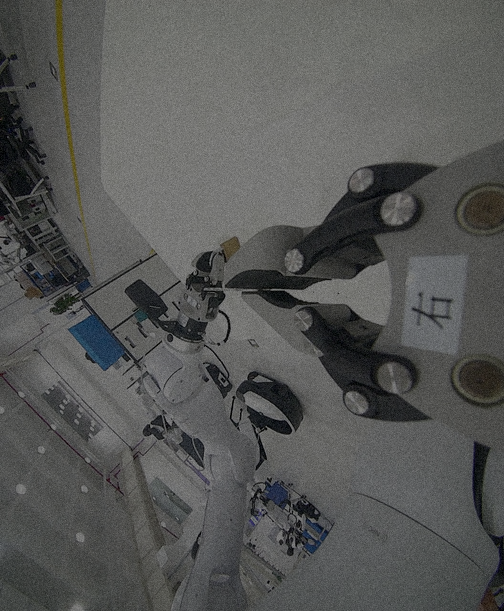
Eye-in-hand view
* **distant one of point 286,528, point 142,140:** point 286,528
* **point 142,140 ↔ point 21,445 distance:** 602.0 centimetres
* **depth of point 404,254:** 5.4 centimetres
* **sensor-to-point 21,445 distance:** 386.6 centimetres
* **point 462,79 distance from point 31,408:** 734.2 centimetres
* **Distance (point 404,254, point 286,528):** 561.5 centimetres
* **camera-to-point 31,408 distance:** 488.6 centimetres
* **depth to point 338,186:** 23.8 centimetres
